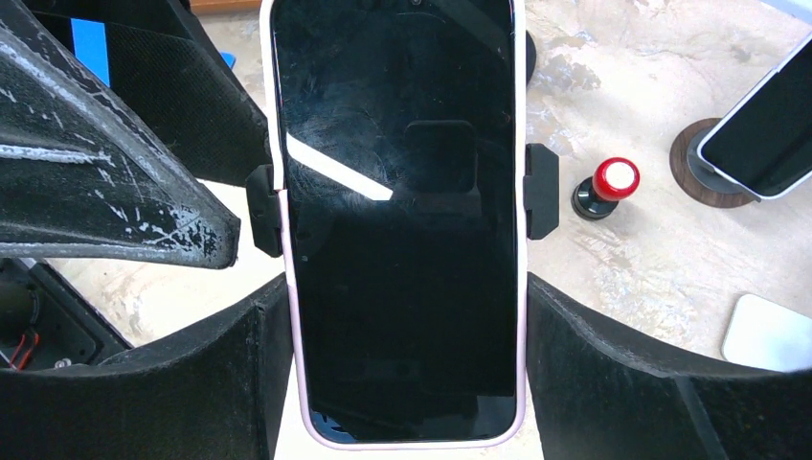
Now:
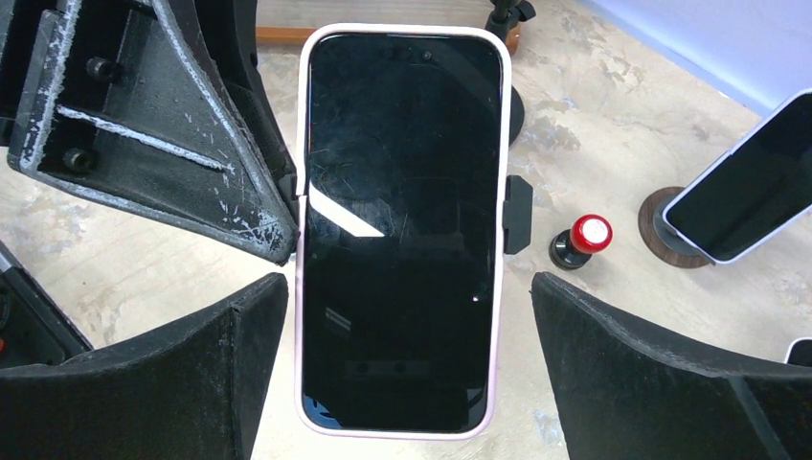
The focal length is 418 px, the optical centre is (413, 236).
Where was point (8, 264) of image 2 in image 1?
[33, 261]
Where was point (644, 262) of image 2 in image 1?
[678, 204]
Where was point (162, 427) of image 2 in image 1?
on the gripper
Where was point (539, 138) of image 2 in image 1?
[554, 80]
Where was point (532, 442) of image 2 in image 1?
hidden
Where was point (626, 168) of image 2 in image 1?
[654, 103]
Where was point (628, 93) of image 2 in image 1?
[653, 17]
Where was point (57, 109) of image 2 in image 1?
out of view
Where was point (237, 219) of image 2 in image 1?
moved
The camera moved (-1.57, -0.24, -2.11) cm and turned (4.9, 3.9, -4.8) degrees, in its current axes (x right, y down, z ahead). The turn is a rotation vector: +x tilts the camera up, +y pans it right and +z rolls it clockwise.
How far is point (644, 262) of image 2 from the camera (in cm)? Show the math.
Match in image 1: (678, 204)
Lens distortion: small
Corrected for the turn = (678, 204) rotated by (-4.9, -3.9, 4.8) degrees = (640, 261)
Disparity in x = 640 - 644 = -4 px, too small to triangulate
Depth ≈ 44.5 cm
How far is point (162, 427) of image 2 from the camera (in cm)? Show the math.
Match in image 1: it moves with the camera, so can't triangulate
Depth ≈ 7.5 cm
